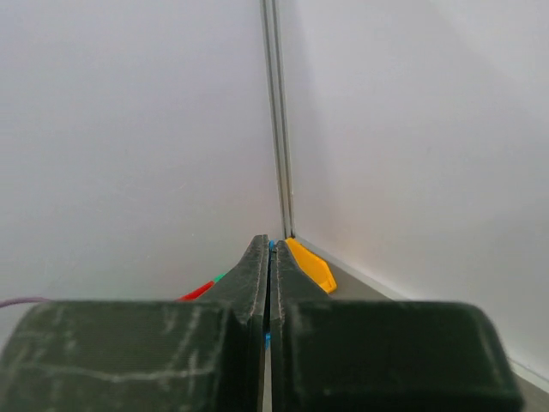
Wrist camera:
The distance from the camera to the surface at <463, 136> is 21.9 inches.
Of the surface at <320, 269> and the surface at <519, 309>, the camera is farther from the surface at <320, 269>.
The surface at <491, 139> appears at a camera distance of 20.7 inches.
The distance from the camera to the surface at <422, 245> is 28.2 inches.
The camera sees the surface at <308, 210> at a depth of 38.2 inches.
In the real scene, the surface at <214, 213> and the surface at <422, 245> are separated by 19.5 inches, point to point.
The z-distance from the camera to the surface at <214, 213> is 33.6 inches.
